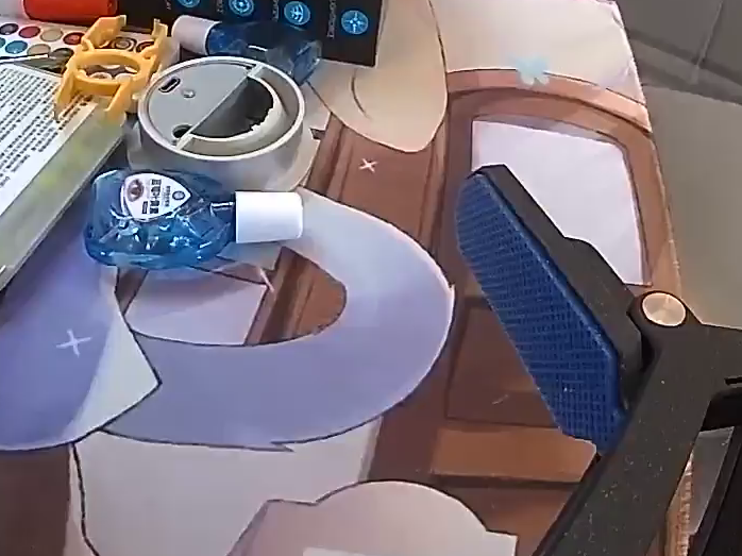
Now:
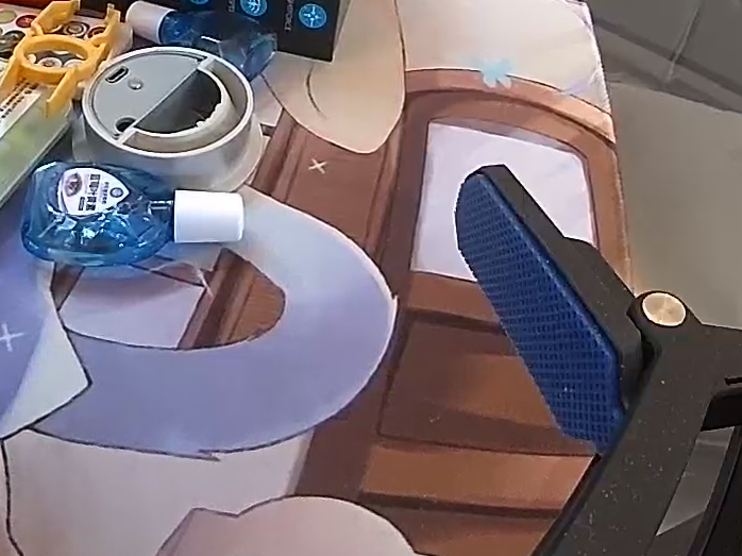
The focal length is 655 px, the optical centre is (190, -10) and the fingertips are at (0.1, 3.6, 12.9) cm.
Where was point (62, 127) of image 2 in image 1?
[117, 137]
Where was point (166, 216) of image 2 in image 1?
[228, 217]
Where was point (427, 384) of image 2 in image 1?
[489, 367]
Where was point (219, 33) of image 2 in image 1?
[266, 42]
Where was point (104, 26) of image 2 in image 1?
[152, 40]
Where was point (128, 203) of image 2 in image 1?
[189, 206]
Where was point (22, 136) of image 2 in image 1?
[80, 147]
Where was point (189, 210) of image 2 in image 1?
[249, 211]
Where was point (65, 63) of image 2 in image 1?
[116, 76]
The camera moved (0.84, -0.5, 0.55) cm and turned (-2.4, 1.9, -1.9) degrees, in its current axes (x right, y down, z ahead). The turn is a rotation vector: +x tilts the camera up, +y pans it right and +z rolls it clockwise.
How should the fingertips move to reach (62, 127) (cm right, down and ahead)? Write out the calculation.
In image 1: (117, 137)
Lens distortion: too large to triangulate
Estimated depth ≈ 18.9 cm
Right of the camera ≈ -3.8 cm
Down from the camera ≈ 4.1 cm
From the fingertips = (right, down, depth) - fingertips = (-3.8, 4.1, 18.9) - (0.1, 3.6, 12.9) = (-3.9, 0.5, 6.0) cm
Between the fingers? no
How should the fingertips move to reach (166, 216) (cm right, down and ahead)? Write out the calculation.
In image 1: (228, 217)
Lens distortion: too large to triangulate
Estimated depth ≈ 15.6 cm
Right of the camera ≈ -0.6 cm
Down from the camera ≈ 5.6 cm
From the fingertips = (right, down, depth) - fingertips = (-0.6, 5.6, 15.6) - (0.1, 3.6, 12.9) = (-0.7, 2.0, 2.7) cm
Between the fingers? no
